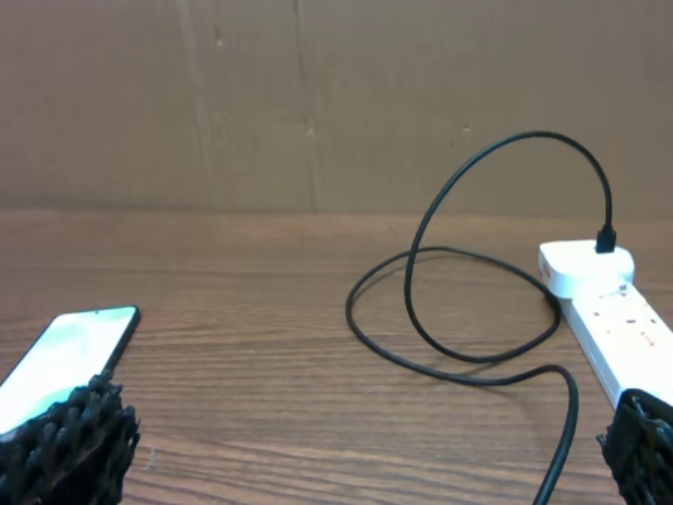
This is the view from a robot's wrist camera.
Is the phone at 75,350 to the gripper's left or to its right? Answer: left
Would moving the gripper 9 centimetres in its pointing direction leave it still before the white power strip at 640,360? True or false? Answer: true
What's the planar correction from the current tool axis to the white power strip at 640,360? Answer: right: 17.9 centimetres / down: 14.6 centimetres
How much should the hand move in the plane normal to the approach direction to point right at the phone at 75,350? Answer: left: 24.9 centimetres / down: 17.9 centimetres
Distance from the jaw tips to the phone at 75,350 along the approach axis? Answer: 24.4 centimetres
